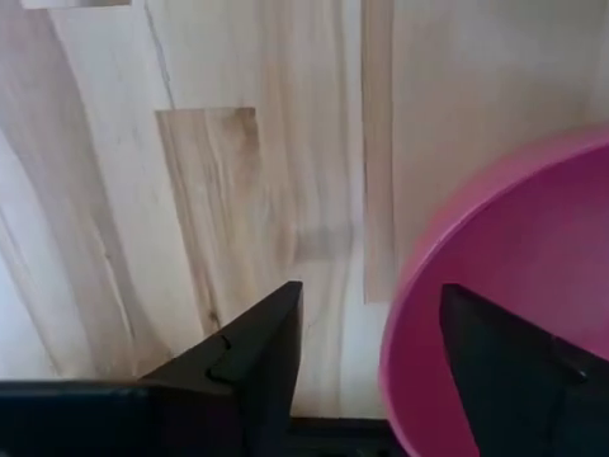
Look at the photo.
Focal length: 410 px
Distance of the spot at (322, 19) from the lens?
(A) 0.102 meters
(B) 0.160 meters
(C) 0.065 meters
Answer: (B) 0.160 meters
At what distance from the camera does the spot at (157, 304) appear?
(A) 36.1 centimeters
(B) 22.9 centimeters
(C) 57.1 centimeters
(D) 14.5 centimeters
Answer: (B) 22.9 centimeters
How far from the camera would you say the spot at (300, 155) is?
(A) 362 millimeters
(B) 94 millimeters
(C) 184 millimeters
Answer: (C) 184 millimeters
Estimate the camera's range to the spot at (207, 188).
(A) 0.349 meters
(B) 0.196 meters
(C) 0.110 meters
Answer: (B) 0.196 meters
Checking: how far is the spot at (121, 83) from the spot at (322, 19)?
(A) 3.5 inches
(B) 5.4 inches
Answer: (A) 3.5 inches
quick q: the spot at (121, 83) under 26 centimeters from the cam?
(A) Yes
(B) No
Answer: (A) Yes
